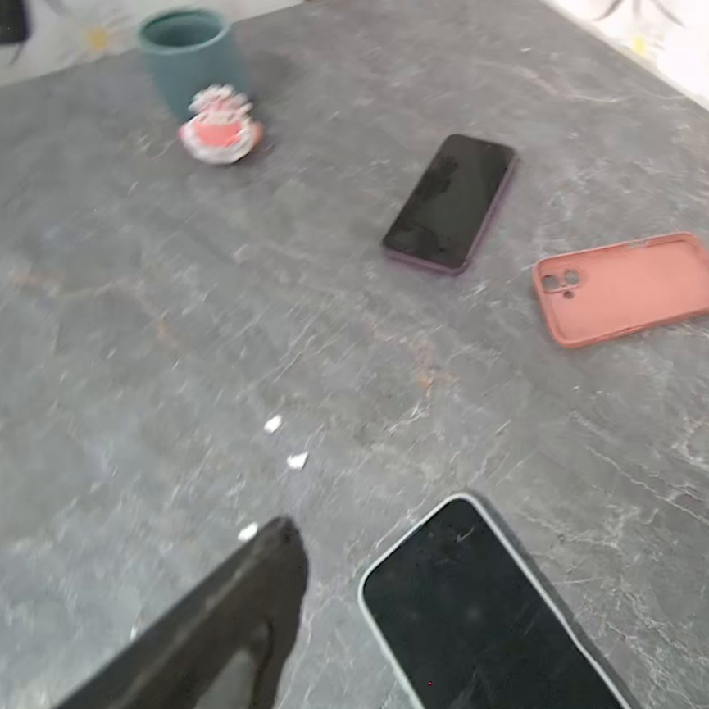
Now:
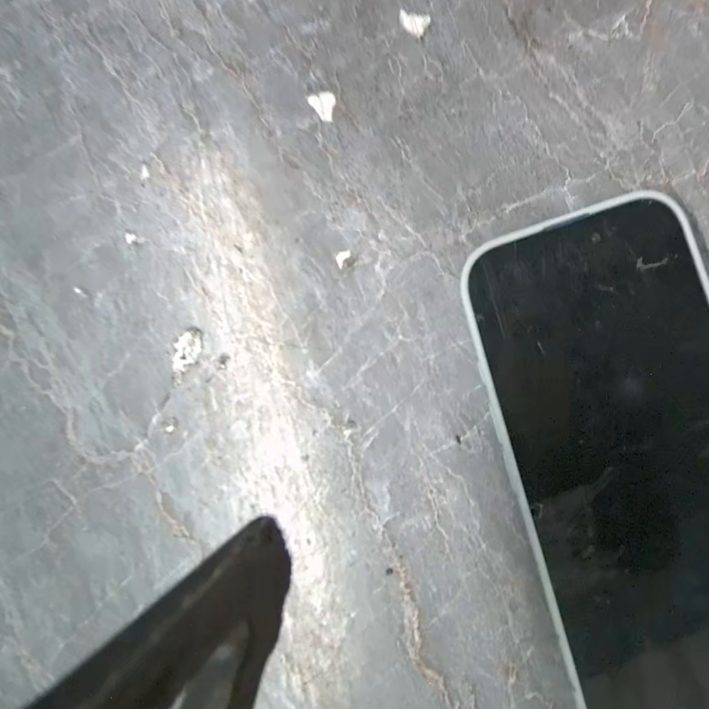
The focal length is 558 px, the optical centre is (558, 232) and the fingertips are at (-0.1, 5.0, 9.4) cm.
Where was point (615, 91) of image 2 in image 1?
[423, 448]
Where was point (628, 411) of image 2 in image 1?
[475, 629]
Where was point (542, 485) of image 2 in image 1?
[438, 704]
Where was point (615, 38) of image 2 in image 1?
[414, 420]
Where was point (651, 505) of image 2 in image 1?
[505, 682]
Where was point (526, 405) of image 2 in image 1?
[415, 657]
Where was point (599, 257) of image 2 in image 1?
[435, 545]
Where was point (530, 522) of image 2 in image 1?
out of view
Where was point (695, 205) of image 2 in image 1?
[484, 491]
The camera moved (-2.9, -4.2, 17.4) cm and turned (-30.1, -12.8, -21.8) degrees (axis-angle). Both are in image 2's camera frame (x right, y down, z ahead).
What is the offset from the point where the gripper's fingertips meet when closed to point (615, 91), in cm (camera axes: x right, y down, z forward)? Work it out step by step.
Match in image 1: (423, 448)
Lens distortion: small, but non-square pixels can throw off triangulation
Depth by eye ≈ 19.5 cm
Right of the camera ≈ 2.0 cm
Down from the camera ≈ -4.6 cm
From the fingertips = (right, down, depth) - fingertips = (2.0, -4.6, 19.5) - (-0.1, 5.0, 9.4) = (2.1, -9.6, 10.1) cm
Between the fingers? no
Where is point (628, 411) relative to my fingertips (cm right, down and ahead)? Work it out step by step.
Match in image 1: (475, 629)
Lens distortion: small, but non-square pixels can throw off triangulation
Depth by eye ≈ 16.9 cm
Right of the camera ≈ 2.1 cm
Down from the camera ≈ 5.1 cm
From the fingertips = (right, down, depth) - fingertips = (2.1, 5.1, 16.9) - (-0.1, 5.0, 9.4) = (2.2, 0.1, 7.5) cm
Between the fingers? no
